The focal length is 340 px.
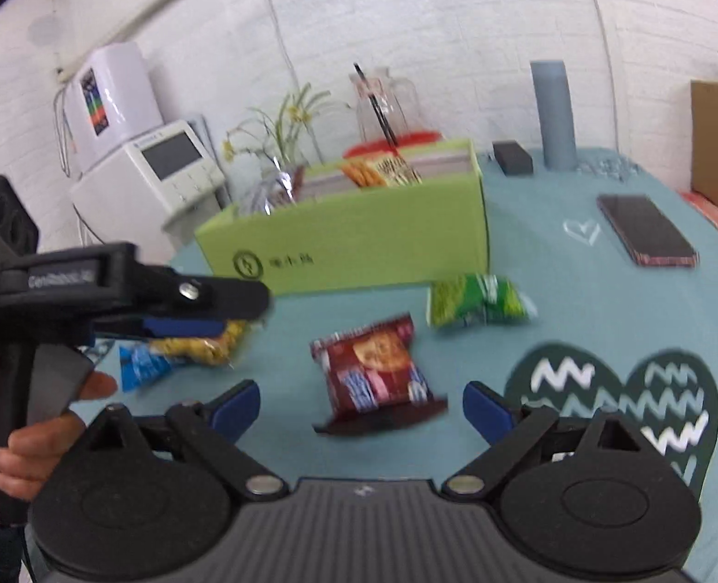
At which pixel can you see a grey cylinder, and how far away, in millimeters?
[554, 115], 427 millimeters

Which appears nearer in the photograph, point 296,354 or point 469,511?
point 469,511

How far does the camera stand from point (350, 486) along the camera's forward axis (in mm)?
55

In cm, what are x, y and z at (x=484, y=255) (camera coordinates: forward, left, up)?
(26.4, -10.1, 3.0)

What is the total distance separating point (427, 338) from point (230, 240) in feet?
0.699

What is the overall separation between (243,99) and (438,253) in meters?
0.724

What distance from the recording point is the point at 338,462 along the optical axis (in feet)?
0.576

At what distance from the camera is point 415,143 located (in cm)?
61.1

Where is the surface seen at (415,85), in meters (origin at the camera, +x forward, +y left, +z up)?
(0.608, -0.113, 0.425)

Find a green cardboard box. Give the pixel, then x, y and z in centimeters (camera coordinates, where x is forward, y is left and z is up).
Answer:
(356, 238), at (28.7, 0.3, 4.4)

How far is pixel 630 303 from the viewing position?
0.658ft

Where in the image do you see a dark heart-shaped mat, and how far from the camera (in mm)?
(633,401), 142 mm

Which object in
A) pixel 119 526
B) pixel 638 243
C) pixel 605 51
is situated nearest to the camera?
pixel 119 526

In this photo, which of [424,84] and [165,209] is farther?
[165,209]

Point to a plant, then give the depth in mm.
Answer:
[282,128], 636 mm

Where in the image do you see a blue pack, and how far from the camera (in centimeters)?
(141, 364), 27.6 centimeters

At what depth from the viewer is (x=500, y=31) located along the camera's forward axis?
483 mm

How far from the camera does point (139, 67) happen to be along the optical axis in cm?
61.3

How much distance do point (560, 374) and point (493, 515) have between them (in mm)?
165

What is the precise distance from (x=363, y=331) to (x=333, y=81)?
64.7cm

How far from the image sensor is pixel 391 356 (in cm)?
19.7

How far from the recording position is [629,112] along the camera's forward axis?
47.0 centimetres

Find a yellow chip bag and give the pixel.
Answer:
(203, 345)
